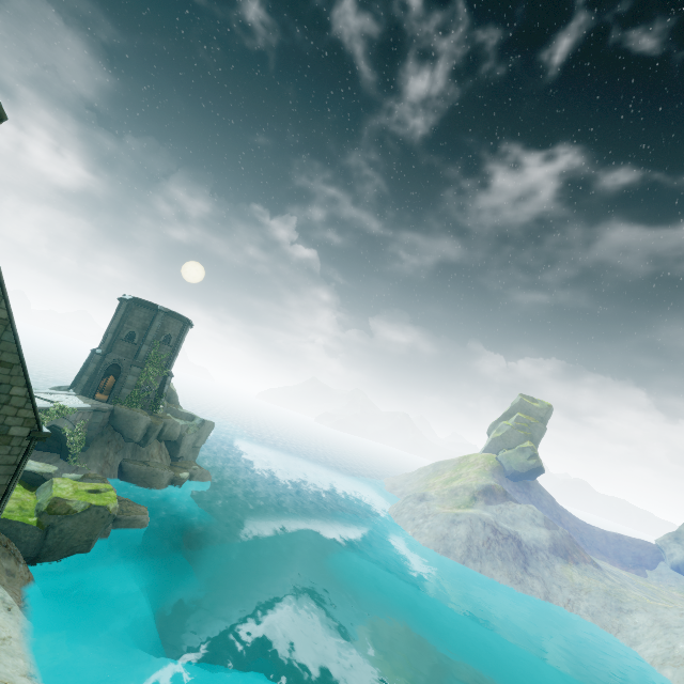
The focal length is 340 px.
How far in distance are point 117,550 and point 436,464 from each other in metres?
60.9

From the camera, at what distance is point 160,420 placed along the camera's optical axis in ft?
105

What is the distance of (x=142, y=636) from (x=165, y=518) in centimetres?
1459

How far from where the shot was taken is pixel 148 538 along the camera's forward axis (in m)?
24.2

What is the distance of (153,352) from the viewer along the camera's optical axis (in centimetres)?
3247

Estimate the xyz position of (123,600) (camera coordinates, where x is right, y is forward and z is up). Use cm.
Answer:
(-1058, 1656, -1250)

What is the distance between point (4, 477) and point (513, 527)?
155 ft

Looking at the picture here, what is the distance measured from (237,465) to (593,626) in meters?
66.1

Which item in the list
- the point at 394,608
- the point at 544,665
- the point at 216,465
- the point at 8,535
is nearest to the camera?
the point at 8,535

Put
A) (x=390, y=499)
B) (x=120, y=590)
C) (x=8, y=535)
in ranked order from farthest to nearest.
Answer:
(x=390, y=499) > (x=120, y=590) > (x=8, y=535)

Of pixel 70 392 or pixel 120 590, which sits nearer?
pixel 120 590

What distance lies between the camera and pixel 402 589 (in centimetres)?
3219

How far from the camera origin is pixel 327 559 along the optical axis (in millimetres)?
35781

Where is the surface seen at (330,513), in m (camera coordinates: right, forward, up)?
(-1.76, 53.62, -26.90)

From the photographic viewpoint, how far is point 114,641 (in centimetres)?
1407

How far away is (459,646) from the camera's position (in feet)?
87.5

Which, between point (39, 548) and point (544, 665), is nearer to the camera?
point (39, 548)

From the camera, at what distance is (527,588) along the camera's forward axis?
33031 millimetres

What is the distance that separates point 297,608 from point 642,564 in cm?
5091

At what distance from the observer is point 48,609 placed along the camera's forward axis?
1358cm

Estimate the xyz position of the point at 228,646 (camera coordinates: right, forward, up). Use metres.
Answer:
(-7.76, 23.33, -20.74)

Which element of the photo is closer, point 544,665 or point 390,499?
point 544,665

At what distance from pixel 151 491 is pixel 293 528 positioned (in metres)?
22.6
